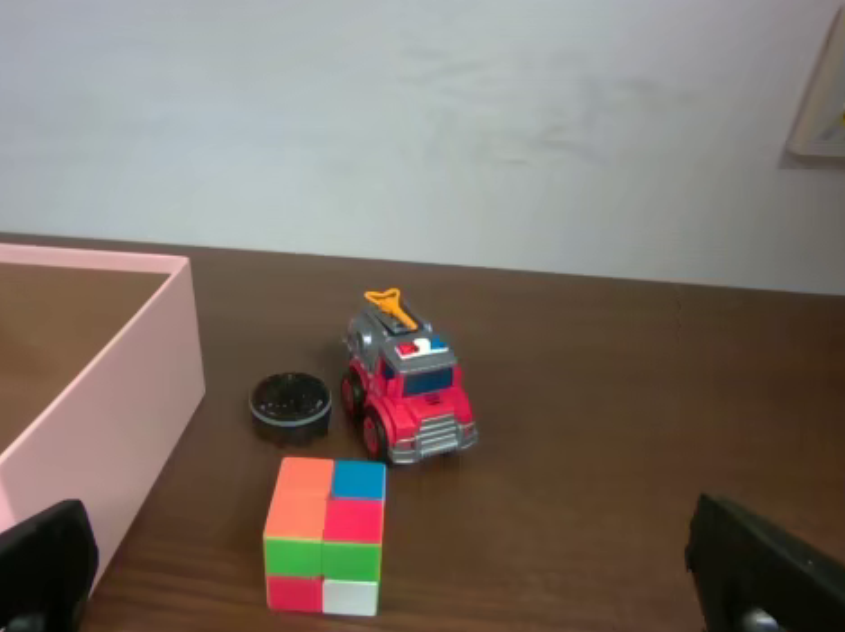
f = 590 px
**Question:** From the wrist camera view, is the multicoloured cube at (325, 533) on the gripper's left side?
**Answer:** yep

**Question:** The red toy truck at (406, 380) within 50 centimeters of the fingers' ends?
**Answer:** yep

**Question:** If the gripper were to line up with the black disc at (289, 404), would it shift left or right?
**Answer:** left

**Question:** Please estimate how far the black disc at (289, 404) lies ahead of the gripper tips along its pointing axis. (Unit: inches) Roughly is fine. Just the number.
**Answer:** 10

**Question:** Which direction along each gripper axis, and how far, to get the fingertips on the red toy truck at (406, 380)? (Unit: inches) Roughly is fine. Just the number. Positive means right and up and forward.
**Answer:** (1, -4, 9)

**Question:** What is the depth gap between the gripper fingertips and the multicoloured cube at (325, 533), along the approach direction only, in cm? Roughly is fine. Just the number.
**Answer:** 12

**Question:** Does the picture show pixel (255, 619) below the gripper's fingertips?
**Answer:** yep

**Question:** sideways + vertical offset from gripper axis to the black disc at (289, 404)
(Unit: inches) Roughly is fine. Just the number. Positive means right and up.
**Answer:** (-2, -5)

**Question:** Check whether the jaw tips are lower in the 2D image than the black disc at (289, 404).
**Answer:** yep

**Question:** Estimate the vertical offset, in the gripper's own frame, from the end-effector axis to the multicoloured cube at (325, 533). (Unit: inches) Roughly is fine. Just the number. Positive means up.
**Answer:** -5

